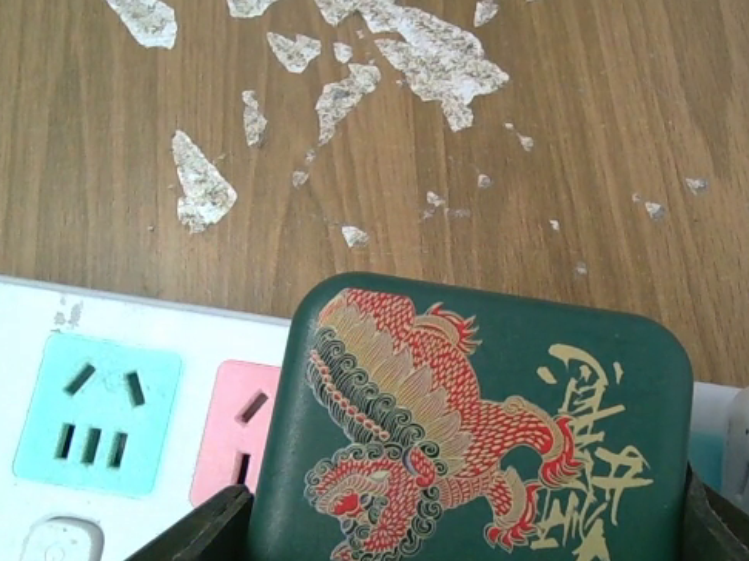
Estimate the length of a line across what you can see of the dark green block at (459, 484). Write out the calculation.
Physical span ~ 5.4 cm
Edges: (262, 469), (682, 501)
Span in the image = sqrt((682 - 262)**2 + (501 - 469)**2) = 421 px
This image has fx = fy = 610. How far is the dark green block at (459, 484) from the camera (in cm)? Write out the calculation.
Distance = focal length * physical span / span in the image = 610 * 5.4 / 421 = 7.8 cm
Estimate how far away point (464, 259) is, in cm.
17.5
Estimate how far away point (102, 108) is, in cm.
18.8
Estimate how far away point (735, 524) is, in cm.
7.2
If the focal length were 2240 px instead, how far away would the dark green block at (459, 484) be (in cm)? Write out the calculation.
Distance = focal length * physical span / span in the image = 2240 * 5.4 / 421 = 28.7 cm
